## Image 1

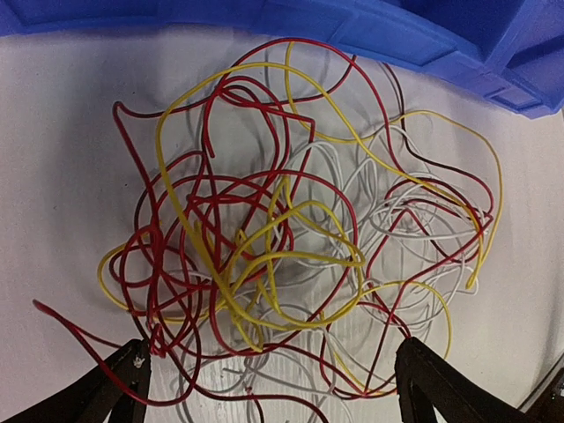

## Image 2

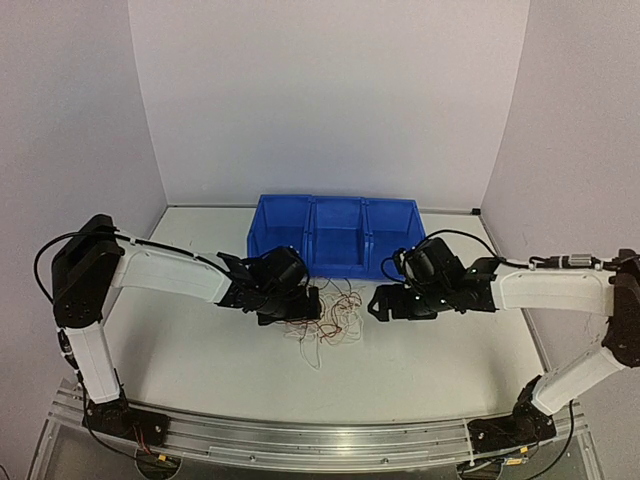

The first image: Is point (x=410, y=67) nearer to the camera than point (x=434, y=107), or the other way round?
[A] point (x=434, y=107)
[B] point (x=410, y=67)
B
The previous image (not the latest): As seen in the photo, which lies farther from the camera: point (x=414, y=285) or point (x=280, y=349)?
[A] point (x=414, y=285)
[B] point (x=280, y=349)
A
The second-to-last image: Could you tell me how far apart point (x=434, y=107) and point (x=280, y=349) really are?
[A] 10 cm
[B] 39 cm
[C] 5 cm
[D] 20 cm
D
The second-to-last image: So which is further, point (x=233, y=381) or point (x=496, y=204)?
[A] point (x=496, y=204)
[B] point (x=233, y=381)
A
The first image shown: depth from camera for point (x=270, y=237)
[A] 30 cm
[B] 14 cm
B
